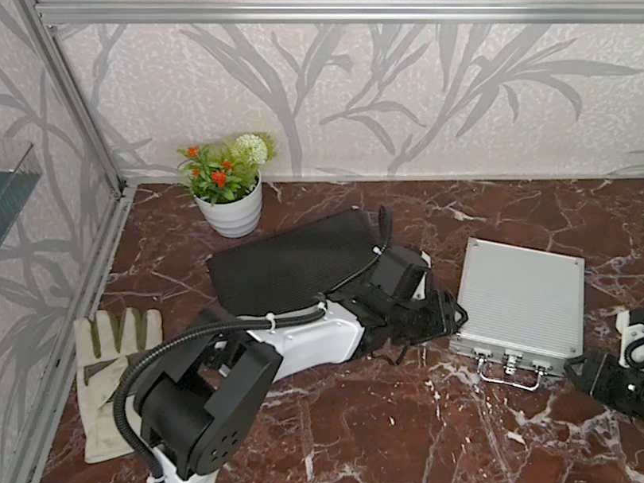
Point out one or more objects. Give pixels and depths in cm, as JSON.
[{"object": "potted plant white pot", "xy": [224, 177], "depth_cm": 102.9}]
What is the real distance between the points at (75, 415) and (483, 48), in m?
0.91
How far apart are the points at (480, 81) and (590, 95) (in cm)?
21.7
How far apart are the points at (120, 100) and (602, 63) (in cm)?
90.0
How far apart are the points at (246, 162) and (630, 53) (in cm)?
72.2
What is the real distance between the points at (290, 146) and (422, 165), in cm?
28.0
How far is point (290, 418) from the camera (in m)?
0.91
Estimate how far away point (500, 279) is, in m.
0.99
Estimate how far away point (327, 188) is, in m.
1.22
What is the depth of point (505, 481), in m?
0.85
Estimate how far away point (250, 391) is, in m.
0.51
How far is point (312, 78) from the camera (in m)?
1.09
